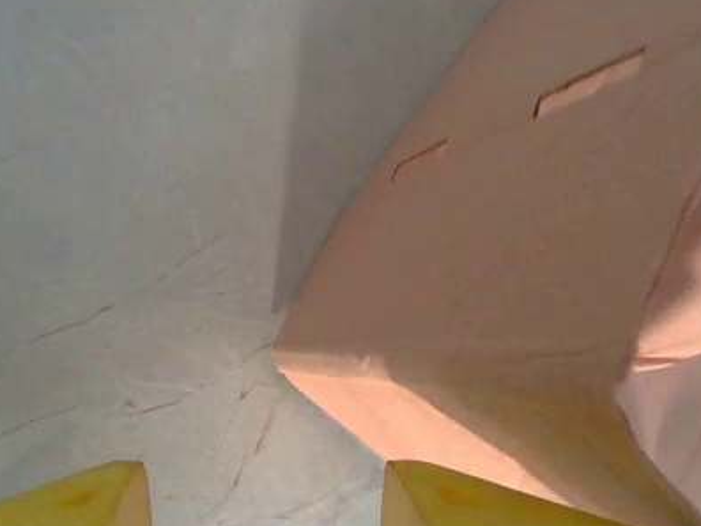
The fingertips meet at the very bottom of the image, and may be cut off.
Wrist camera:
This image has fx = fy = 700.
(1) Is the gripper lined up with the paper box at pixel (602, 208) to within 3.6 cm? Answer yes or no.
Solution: No
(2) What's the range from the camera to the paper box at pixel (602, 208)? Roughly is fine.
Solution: Roughly 8 cm
